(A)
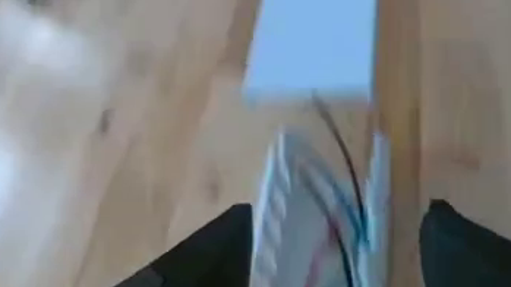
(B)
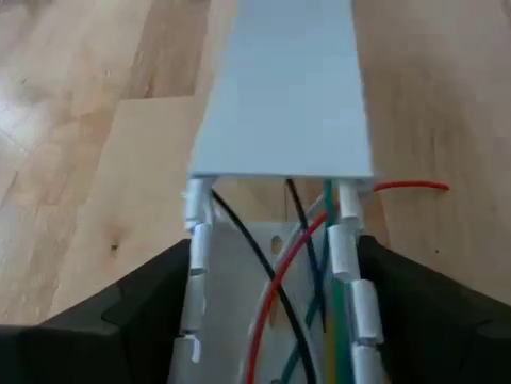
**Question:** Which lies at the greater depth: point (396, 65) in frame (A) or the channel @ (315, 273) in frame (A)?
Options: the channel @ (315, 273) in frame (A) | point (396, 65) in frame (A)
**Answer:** point (396, 65) in frame (A)

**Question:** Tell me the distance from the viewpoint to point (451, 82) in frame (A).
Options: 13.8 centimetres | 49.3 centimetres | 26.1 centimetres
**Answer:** 26.1 centimetres

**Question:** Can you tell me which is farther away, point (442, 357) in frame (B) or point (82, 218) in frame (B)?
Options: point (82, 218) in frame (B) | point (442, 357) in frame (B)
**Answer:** point (82, 218) in frame (B)

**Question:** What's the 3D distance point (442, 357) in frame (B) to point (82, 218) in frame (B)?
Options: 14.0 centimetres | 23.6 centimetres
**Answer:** 14.0 centimetres

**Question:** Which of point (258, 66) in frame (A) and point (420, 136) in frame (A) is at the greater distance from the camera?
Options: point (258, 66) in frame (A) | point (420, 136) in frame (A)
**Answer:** point (258, 66) in frame (A)

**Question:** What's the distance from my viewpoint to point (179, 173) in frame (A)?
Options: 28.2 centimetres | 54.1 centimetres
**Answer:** 28.2 centimetres

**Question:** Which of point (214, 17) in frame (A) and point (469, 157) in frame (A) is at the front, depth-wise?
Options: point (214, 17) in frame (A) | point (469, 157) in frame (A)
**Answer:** point (469, 157) in frame (A)

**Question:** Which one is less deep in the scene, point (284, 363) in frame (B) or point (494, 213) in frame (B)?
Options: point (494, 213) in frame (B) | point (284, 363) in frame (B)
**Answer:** point (284, 363) in frame (B)

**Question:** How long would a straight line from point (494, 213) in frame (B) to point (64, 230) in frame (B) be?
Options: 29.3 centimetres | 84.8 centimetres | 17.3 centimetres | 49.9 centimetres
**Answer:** 17.3 centimetres

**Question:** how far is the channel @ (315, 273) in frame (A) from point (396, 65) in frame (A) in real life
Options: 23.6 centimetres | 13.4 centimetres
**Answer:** 13.4 centimetres

